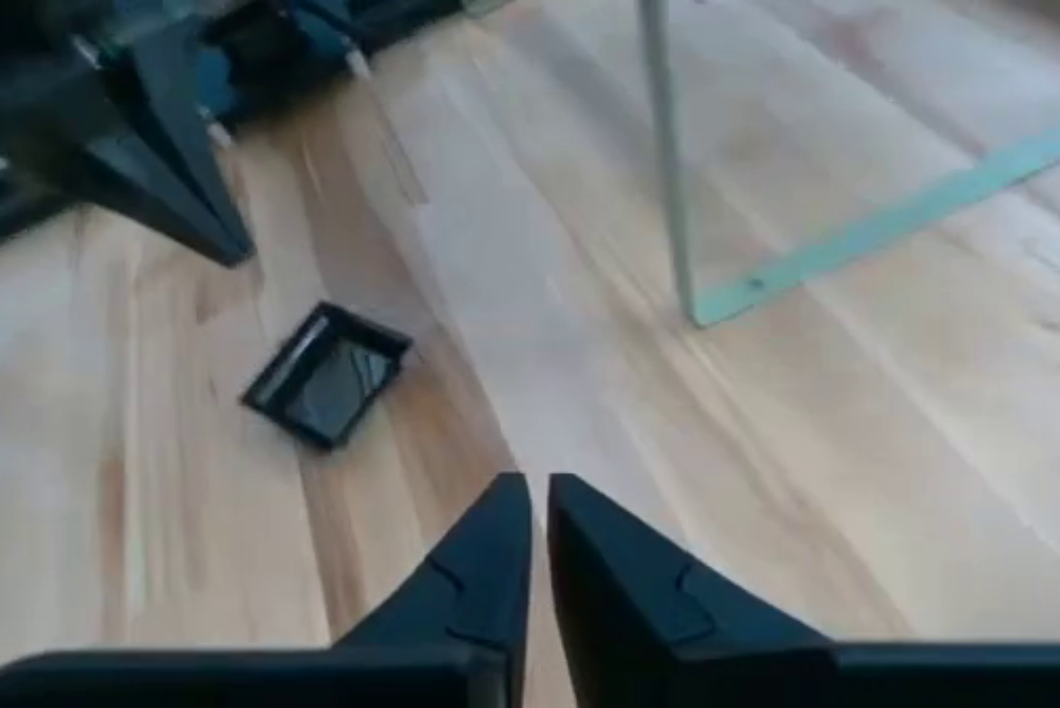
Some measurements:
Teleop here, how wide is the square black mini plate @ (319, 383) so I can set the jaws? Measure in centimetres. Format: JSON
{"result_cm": 6.2}
